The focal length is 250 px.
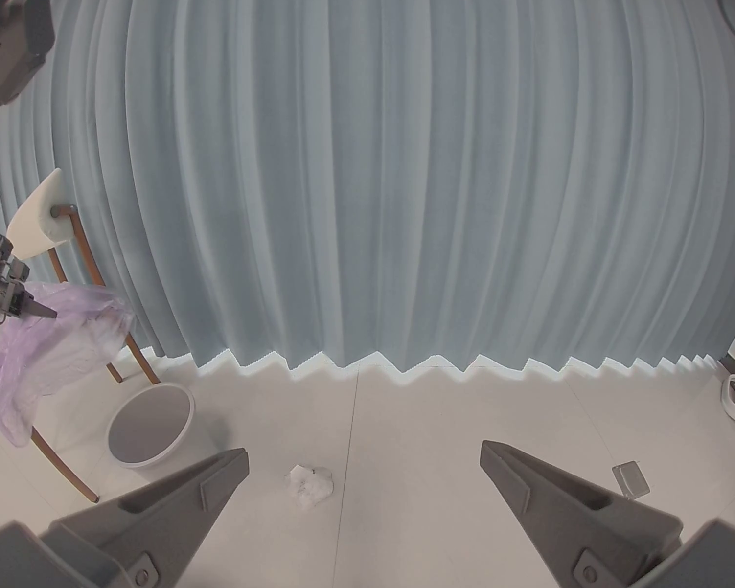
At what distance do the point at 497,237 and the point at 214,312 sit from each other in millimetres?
948

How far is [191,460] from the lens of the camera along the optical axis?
0.38 meters

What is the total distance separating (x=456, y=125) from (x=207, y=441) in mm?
916

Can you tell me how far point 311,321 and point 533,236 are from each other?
28.12 inches

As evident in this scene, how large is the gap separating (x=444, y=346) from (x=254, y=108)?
0.85m

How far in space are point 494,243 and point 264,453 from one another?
816 mm

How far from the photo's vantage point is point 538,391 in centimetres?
68.2

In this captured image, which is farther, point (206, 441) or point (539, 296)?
point (539, 296)

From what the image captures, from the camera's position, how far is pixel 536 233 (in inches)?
23.75

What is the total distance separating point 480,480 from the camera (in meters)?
0.47

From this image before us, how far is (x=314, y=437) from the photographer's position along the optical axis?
0.60 m

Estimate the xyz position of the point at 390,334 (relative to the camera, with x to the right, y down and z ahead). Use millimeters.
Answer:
(72, 127, 791)

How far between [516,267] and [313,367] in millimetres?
725

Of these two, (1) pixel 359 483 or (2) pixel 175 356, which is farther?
(2) pixel 175 356

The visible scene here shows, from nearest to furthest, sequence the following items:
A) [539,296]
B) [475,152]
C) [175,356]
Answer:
[475,152] → [539,296] → [175,356]

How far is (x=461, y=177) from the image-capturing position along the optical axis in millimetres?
566

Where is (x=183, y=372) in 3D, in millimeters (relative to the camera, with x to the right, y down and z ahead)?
(-726, 289, 825)

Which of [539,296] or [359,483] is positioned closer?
[359,483]

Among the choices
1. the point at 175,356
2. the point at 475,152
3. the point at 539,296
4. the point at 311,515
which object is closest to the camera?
the point at 311,515

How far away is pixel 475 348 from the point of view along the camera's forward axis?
0.78 metres

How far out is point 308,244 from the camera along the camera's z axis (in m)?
0.72

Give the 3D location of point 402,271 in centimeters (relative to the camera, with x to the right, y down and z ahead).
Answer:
(9.3, -6.0, 67.9)

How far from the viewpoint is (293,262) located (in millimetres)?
711
